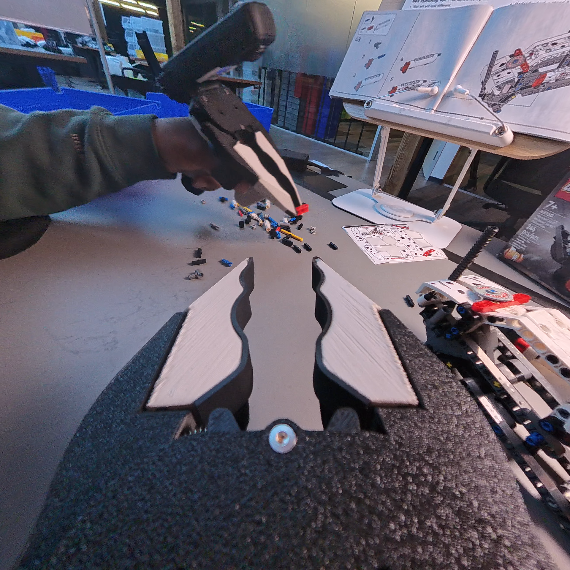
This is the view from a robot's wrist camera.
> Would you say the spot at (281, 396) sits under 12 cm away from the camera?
No
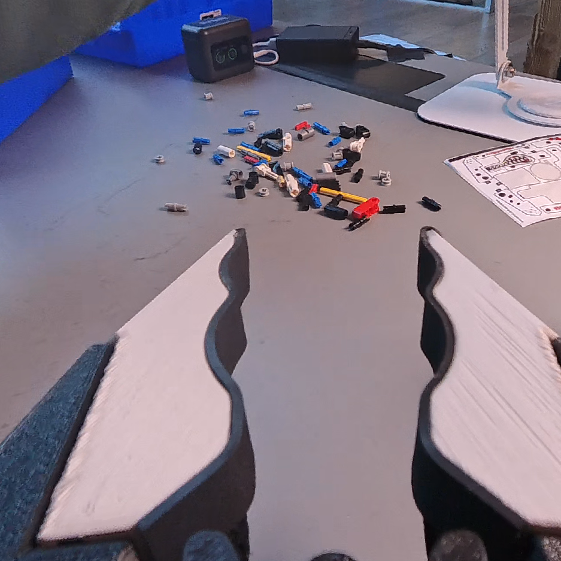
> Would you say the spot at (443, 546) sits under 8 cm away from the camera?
Yes
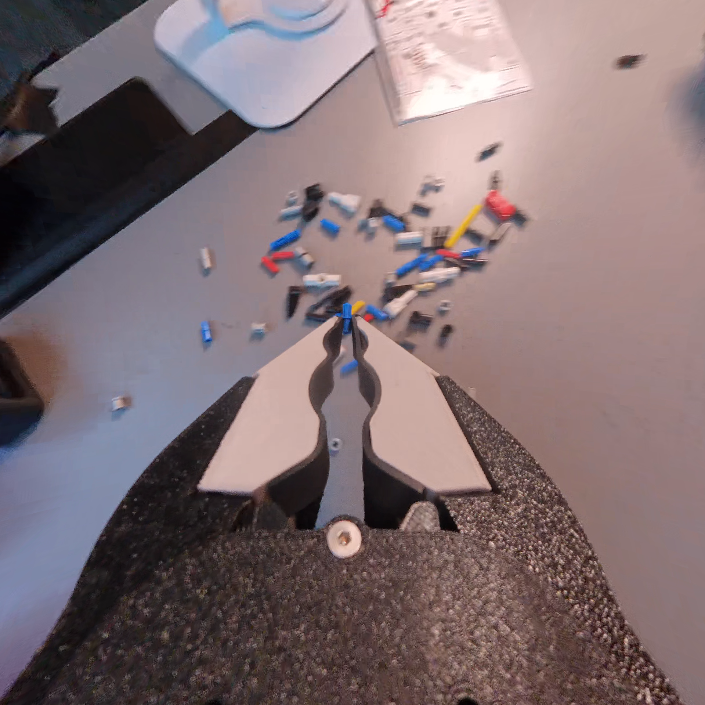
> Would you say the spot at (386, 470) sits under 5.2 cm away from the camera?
No
